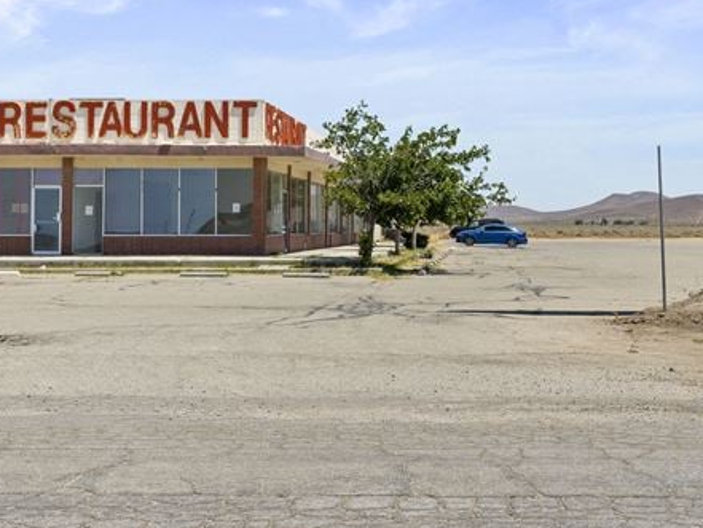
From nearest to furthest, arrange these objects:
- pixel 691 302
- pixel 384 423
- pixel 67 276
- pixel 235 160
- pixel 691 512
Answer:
pixel 691 512, pixel 384 423, pixel 691 302, pixel 67 276, pixel 235 160

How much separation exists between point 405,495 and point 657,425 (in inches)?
122

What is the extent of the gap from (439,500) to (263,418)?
3.26 metres

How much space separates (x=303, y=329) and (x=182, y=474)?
9510 millimetres

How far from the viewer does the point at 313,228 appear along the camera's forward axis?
50865mm

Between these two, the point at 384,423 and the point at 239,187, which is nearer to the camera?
the point at 384,423

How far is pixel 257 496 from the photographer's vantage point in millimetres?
7303

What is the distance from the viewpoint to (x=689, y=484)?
7.39 m

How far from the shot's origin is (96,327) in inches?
709

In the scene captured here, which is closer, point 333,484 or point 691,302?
point 333,484

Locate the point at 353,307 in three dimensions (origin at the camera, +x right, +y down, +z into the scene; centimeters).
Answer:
(4, 73, 2157)

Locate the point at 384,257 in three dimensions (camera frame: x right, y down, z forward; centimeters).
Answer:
(114, -23, 4213)

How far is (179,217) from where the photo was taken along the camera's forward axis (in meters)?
41.9

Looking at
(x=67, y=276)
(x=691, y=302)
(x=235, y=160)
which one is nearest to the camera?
(x=691, y=302)

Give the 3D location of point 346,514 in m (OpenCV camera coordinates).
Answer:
(-0.02, 1.34, 6.84)

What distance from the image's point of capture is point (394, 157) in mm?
36882

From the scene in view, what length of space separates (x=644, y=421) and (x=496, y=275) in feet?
80.6

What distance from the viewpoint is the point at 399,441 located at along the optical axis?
29.5ft

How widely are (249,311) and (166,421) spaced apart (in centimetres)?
1056

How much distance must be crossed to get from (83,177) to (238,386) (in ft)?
103

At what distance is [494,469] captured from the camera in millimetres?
7935

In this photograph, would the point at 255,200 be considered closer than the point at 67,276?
No

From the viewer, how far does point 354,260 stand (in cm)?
3908
